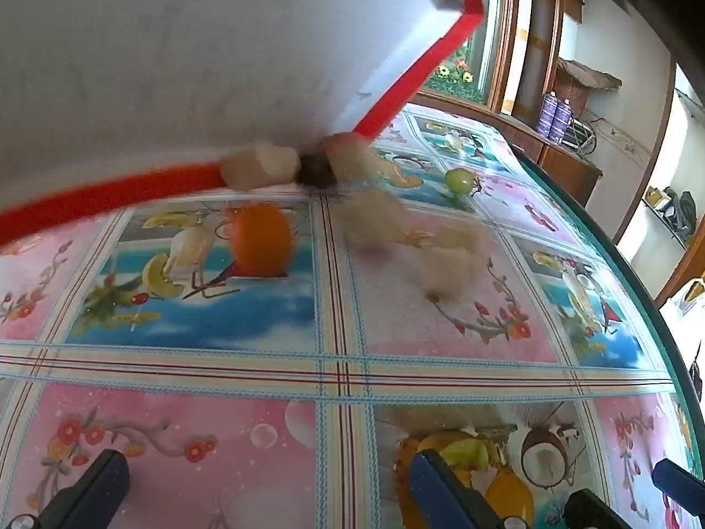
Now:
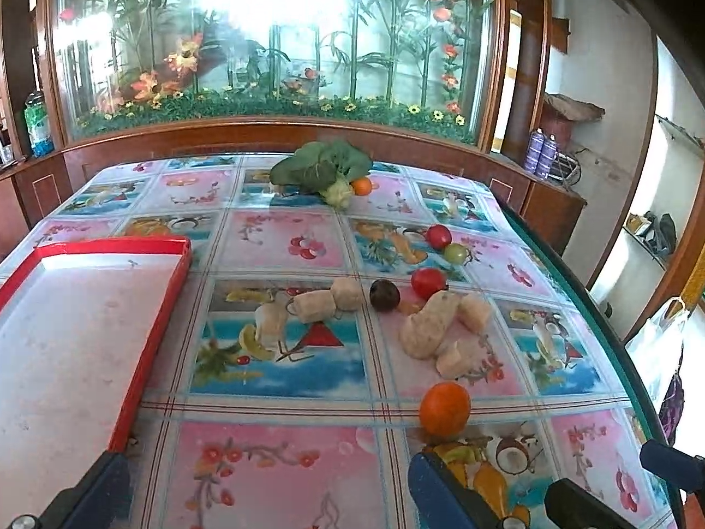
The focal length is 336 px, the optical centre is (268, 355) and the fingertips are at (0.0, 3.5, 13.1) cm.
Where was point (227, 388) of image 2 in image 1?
[110, 337]
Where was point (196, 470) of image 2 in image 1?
[46, 453]
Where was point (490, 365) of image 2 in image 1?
[511, 316]
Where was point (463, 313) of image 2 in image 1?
[470, 245]
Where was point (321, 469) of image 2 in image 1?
[215, 468]
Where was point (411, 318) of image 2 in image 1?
[395, 245]
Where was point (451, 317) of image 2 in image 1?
[453, 248]
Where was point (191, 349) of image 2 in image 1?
[83, 289]
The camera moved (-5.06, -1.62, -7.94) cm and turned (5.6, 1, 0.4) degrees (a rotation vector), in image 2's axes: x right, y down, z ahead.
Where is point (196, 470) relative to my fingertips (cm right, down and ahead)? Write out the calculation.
Same point in image 1: (46, 453)
Lens distortion: too large to triangulate
Depth by eye ≈ 18.5 cm
Right of the camera ≈ -4.2 cm
Down from the camera ≈ 6.7 cm
Offset = (right, down, depth) − fingertips = (-4.2, 6.7, 18.5) − (0.0, 3.5, 13.1) = (-4.2, 3.2, 5.4) cm
Between the fingers? no
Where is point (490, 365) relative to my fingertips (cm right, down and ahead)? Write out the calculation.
Same point in image 1: (511, 316)
Lens distortion: too large to triangulate
Depth by eye ≈ 23.8 cm
Right of the camera ≈ 18.7 cm
Down from the camera ≈ 0.8 cm
Offset = (right, down, depth) − fingertips = (18.7, 0.8, 23.8) − (0.0, 3.5, 13.1) = (18.7, -2.7, 10.7) cm
Between the fingers? no
